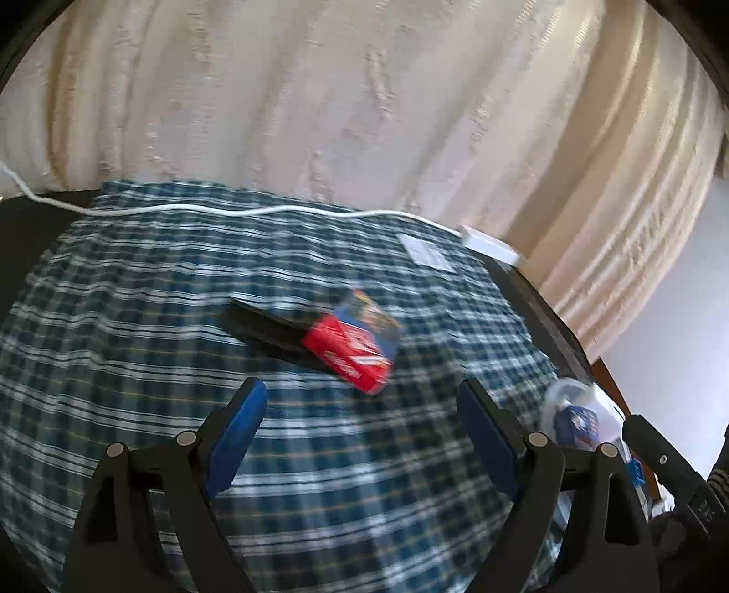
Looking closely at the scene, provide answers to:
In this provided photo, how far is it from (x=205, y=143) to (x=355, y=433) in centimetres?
38.8

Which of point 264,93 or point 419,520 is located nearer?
point 419,520

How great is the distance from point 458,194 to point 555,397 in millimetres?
374

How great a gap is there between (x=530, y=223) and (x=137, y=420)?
0.710m

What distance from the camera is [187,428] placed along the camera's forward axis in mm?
140

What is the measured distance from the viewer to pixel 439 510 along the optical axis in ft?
0.505

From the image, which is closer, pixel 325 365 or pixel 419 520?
pixel 419 520

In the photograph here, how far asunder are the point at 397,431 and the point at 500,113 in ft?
1.512

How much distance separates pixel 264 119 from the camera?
11.20 inches

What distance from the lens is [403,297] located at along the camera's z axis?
0.318 m

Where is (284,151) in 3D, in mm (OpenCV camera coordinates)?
(-104, -215, 342)

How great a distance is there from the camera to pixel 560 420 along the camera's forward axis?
20.3 cm

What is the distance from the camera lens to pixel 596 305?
771 millimetres

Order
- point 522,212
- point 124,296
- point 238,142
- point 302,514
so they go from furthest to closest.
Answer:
1. point 522,212
2. point 238,142
3. point 124,296
4. point 302,514

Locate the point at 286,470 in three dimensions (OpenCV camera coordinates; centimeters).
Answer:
(-4.5, 10.2, 14.7)

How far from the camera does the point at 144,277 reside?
0.203 metres

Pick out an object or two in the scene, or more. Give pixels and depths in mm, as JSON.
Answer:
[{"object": "checked cloth", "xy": [137, 319], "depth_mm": 174}]

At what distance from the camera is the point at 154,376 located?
151 millimetres
